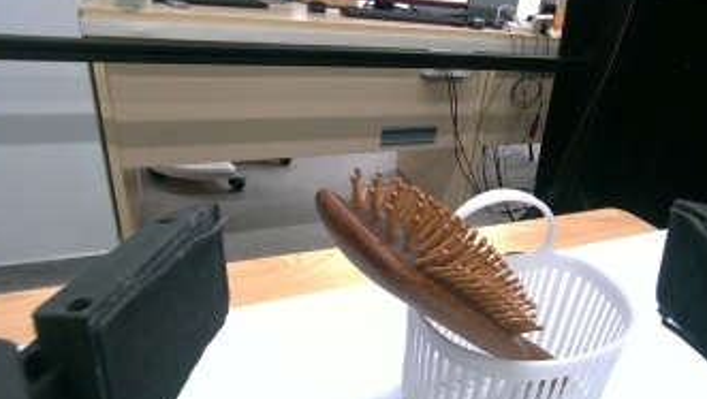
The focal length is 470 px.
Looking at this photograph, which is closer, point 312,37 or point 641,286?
point 641,286

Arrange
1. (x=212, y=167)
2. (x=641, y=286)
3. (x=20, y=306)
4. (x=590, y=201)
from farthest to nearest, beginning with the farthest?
(x=212, y=167) > (x=590, y=201) > (x=641, y=286) > (x=20, y=306)

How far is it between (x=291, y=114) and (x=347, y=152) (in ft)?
0.775

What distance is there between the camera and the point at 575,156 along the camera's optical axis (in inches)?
55.08

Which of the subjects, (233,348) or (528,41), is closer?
(233,348)

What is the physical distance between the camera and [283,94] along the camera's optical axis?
137.7 cm

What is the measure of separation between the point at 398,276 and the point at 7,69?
130.5cm

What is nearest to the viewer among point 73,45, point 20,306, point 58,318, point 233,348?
point 58,318

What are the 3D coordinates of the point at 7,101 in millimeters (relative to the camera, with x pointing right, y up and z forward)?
(-816, 234, 1160)

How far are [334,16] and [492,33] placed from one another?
0.528 meters

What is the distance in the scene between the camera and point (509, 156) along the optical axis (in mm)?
2089

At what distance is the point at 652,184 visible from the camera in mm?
1410

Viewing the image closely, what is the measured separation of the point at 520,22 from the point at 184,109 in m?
1.238

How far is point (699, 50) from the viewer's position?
1.231m

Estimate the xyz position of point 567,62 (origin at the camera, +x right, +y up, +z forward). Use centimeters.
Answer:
(61.5, 39.4, 127.6)

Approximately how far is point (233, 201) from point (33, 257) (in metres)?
0.669

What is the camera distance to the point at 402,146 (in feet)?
5.262

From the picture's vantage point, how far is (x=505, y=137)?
1708mm

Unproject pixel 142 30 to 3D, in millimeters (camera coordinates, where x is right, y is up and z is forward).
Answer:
(-505, 406, 1148)

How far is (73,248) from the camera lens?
4.492ft

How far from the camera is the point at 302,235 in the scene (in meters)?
1.659

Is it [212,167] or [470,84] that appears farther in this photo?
[212,167]

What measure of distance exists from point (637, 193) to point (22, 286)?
6.035 ft
